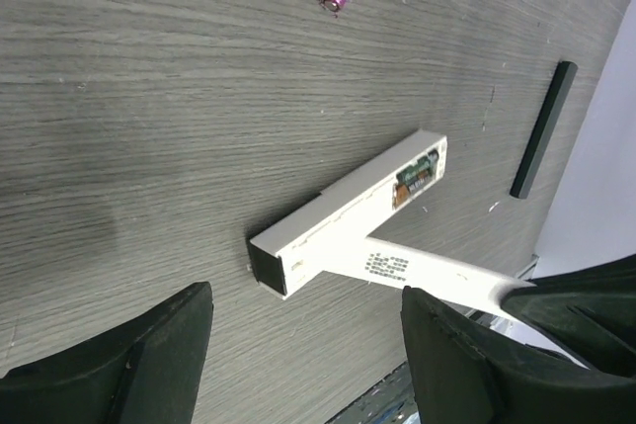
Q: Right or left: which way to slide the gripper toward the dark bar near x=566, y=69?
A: right
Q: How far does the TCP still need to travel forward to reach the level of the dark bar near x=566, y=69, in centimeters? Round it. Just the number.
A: 34
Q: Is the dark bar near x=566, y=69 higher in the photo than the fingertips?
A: yes
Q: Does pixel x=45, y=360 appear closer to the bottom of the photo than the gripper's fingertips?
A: yes
